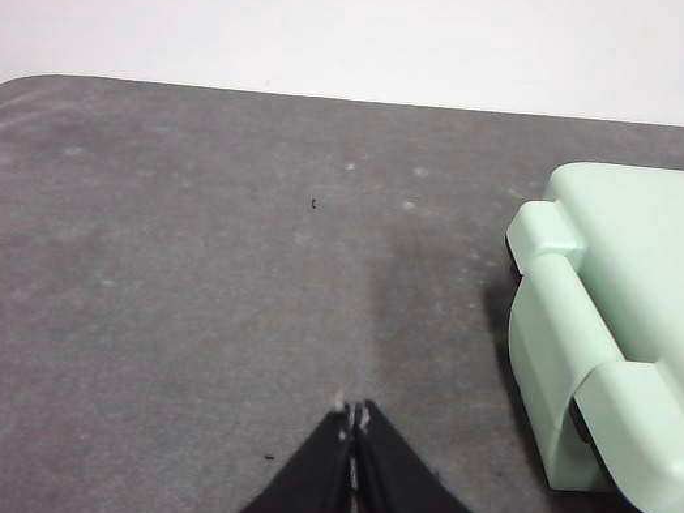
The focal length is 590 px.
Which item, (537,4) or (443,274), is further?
(537,4)

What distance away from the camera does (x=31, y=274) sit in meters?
0.353

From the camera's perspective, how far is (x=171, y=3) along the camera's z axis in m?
0.640

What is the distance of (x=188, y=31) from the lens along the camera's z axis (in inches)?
25.76

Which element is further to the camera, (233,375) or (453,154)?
(453,154)

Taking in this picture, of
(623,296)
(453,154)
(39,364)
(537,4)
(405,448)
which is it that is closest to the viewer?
(405,448)

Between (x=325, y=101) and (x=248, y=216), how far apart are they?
0.295 meters

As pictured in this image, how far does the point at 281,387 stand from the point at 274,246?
13.4 centimetres

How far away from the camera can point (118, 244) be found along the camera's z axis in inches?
15.27

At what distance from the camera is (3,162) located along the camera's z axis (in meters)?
0.480

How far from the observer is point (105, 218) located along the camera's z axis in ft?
1.362

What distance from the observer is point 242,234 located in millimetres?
411

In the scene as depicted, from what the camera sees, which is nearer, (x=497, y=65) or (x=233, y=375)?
(x=233, y=375)

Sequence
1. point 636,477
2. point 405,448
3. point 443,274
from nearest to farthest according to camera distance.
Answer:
point 405,448 → point 636,477 → point 443,274

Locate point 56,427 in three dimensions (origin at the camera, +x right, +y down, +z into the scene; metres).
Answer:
(-0.123, 0.074, 0.258)

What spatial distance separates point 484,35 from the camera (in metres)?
0.645

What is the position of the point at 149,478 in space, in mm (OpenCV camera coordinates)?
(-78, 90, 239)

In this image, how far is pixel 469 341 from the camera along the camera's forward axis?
32.8 cm

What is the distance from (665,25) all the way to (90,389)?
655 mm

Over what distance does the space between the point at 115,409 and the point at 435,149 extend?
0.405 metres

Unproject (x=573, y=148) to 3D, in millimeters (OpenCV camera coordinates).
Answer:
(236, -110, 606)

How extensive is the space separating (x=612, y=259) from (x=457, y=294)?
0.410 ft

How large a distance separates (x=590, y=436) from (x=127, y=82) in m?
0.641
